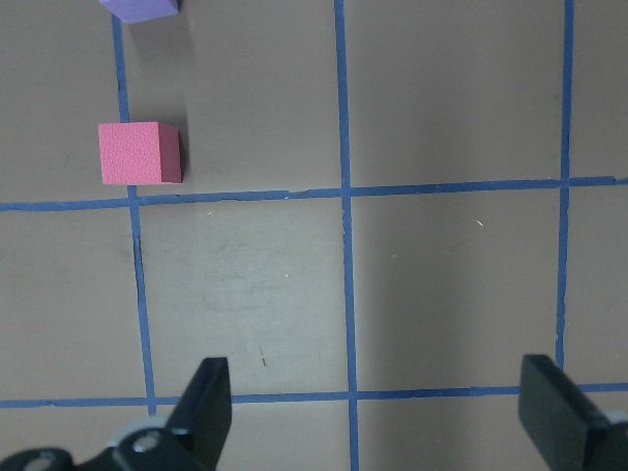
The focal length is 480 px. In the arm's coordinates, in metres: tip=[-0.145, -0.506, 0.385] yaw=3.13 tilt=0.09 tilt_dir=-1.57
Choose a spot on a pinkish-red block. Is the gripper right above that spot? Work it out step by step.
Pinkish-red block: pixel (139, 150)
Going straight down, the gripper lands at: (358, 241)
Error right in the image ≈ -0.215 m
Error up in the image ≈ 0.100 m
Image right, in the arm's axes = (cos(yaw), sin(yaw)) = (cos(3.13), sin(3.13)) = (-1.000, 0.012)
Image up, in the arm's axes = (-sin(yaw), cos(yaw)) = (-0.012, -1.000)
Move = error right × image right + error up × image up = -0.215 × (-1.000, 0.012) + 0.100 × (-0.012, -1.000) = (0.214, -0.103) m
Target = tip + move = (-0.145, -0.506) + (0.214, -0.103) = (0.069, -0.609) m
Length of the move = √(0.214² + (-0.103)²) = 0.237 m
Lined up (within 0.02 m)? 0.237 ≥ 0.02, so no
